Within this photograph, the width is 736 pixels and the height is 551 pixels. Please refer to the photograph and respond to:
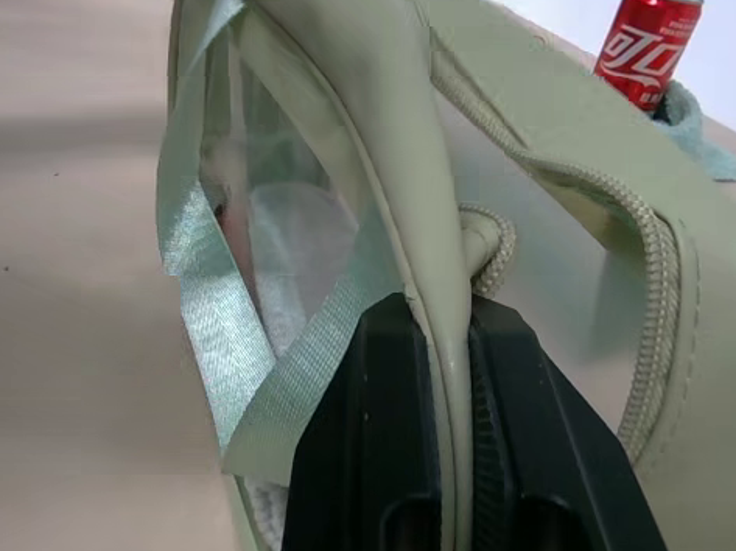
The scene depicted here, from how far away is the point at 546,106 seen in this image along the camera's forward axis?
10.5 cm

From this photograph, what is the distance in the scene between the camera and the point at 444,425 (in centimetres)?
7.4

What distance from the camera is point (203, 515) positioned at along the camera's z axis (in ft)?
0.69

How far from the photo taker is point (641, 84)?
0.45 metres

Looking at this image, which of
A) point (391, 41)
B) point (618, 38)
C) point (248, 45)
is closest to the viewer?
point (391, 41)

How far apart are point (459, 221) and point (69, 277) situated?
0.828 feet

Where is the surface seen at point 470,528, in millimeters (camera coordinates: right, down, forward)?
(12, 29, 72)

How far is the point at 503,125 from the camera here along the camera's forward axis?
0.341ft

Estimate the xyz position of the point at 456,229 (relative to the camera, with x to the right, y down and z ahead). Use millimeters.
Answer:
(13, -7, 87)

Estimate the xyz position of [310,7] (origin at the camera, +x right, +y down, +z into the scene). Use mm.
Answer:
(-11, -53, 120)

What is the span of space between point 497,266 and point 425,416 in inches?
1.26

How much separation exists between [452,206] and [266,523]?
0.498 feet

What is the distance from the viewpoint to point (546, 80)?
11.0 centimetres

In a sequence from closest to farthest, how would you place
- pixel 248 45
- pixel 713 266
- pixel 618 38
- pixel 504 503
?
pixel 504 503
pixel 713 266
pixel 248 45
pixel 618 38

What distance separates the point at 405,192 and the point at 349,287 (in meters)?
0.03

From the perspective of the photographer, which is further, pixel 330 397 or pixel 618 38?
pixel 618 38

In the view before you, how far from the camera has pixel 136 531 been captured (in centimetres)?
20.1

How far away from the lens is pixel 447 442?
2.91 inches

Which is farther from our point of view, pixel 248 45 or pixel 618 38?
pixel 618 38

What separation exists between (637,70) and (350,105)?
0.42m

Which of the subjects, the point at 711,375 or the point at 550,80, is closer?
the point at 711,375

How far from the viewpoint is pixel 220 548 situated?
0.665ft

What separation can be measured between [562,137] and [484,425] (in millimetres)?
53
